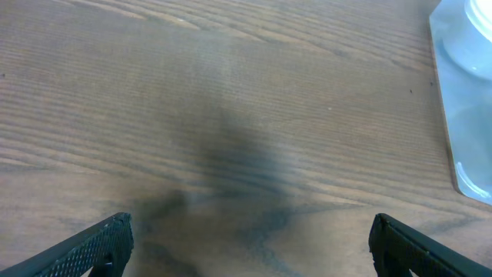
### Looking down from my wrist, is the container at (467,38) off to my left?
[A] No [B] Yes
[A] No

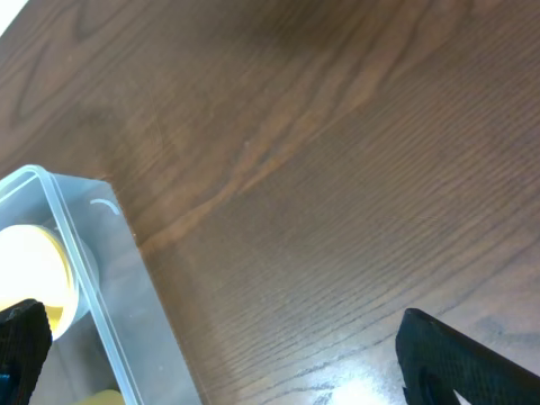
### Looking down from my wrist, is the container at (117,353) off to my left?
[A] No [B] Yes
[B] Yes

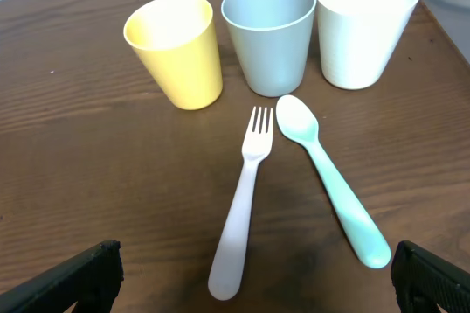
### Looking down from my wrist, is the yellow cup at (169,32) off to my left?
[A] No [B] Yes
[B] Yes

